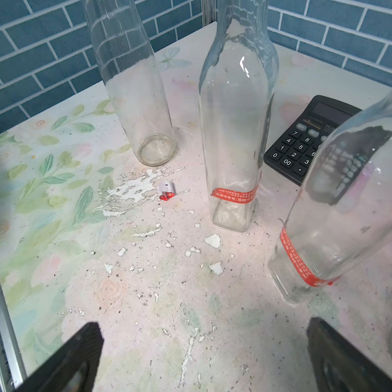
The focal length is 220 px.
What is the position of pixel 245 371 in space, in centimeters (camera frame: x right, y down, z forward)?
(5.0, 16.6, 21.7)

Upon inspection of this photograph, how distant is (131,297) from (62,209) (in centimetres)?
18.6

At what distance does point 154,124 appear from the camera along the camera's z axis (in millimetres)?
332

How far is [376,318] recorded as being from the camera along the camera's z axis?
231mm

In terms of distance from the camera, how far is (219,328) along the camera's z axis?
241 millimetres

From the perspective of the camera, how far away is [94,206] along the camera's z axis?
35.0 centimetres

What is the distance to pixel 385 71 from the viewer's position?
45.9 centimetres

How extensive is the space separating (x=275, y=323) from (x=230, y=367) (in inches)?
2.54

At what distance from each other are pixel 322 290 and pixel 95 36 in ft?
1.214

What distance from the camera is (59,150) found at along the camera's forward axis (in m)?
0.430

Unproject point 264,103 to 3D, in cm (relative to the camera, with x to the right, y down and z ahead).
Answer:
(5.0, -6.3, 16.4)

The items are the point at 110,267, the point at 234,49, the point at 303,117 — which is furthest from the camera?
the point at 303,117

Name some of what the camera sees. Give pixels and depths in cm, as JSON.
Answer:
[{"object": "label-less bottle", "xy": [139, 102], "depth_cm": 30.2}, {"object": "crumpled red-white scrap", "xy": [166, 193], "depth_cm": 34.9}, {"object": "red label", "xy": [234, 196], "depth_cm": 24.3}]

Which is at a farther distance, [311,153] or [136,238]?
[311,153]

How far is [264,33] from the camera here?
15.0 centimetres

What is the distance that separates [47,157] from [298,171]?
44.9 centimetres

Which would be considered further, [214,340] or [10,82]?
[10,82]

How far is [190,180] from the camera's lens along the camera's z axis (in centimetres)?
36.0
